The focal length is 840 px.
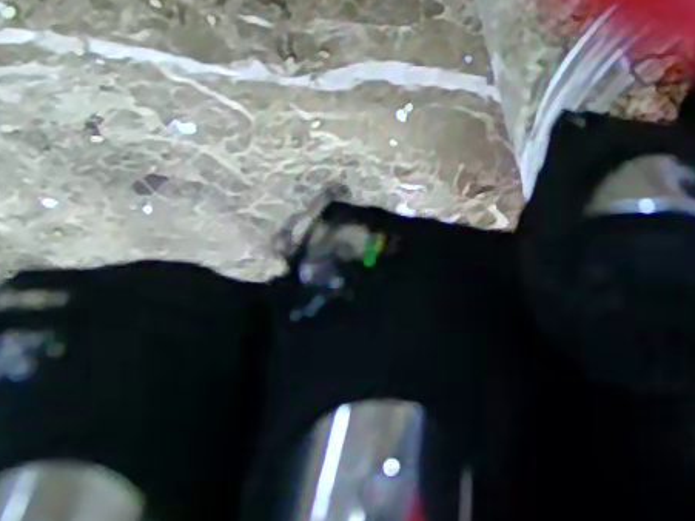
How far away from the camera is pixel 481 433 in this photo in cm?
6.2

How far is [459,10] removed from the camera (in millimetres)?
193

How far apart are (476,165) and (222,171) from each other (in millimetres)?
68

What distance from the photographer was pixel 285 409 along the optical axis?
0.066m

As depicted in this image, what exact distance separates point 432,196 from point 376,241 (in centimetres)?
18.3

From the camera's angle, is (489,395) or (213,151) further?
(213,151)

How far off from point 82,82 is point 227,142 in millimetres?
36

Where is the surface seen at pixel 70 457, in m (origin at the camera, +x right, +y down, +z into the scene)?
(-0.017, 0.013, 0.064)

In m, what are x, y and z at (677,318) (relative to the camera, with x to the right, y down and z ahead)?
(0.025, 0.005, 0.062)

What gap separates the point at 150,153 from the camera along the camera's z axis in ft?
0.754

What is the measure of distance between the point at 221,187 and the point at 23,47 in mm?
61

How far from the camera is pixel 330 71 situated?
20.7 centimetres

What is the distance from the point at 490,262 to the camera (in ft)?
0.226

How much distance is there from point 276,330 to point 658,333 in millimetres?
30

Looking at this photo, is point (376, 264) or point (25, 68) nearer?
point (376, 264)

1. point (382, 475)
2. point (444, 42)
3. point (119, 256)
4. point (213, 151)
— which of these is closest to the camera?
point (382, 475)

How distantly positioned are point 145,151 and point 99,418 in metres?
0.172

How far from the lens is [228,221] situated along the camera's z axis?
255 millimetres

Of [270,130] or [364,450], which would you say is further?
[270,130]

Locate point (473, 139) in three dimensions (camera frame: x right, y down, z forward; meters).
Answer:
(0.035, -0.033, 0.231)

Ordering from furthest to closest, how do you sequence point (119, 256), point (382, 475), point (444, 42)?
point (119, 256)
point (444, 42)
point (382, 475)

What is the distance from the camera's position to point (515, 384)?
64 millimetres

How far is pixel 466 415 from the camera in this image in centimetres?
6.2
